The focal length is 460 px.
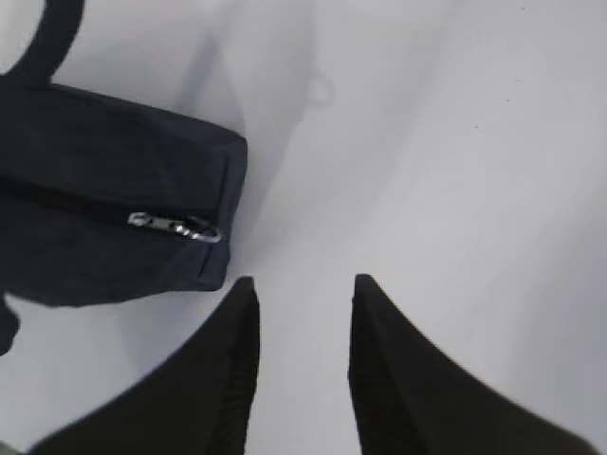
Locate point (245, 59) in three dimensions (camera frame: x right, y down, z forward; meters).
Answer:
(-0.049, -0.123, 0.378)

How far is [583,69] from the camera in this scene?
350 mm

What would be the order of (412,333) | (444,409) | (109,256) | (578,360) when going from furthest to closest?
(578,360) → (109,256) → (412,333) → (444,409)

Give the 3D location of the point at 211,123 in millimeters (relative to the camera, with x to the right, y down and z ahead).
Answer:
(-75, -69, 371)

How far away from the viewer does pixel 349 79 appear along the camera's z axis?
0.37 m

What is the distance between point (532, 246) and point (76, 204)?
309 mm

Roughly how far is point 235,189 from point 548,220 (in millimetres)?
233

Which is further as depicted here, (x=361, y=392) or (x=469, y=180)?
(x=469, y=180)

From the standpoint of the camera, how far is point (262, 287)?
1.232 feet

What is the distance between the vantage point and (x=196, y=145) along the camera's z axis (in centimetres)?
25.1

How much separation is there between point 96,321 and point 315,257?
0.19 metres

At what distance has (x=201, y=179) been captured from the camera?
0.861ft

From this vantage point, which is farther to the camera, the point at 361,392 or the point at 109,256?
the point at 109,256

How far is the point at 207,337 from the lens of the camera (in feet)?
0.28

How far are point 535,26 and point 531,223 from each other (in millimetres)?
149

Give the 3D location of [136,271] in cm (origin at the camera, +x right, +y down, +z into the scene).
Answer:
(-8.2, 2.9, 22.5)

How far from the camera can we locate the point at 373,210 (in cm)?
36.6

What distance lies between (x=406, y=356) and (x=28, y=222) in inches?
7.37

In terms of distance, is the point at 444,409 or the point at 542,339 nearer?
the point at 444,409

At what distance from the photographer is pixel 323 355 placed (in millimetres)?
369

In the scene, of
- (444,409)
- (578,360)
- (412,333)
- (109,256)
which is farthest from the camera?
(578,360)

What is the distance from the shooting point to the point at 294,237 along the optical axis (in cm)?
37.3

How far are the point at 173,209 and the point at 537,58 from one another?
0.29m
